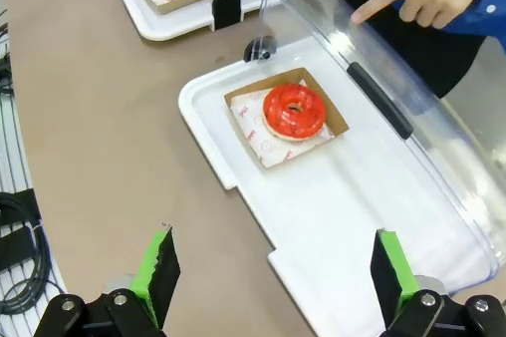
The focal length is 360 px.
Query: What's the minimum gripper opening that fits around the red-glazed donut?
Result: 90 mm
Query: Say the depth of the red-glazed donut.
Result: 517 mm
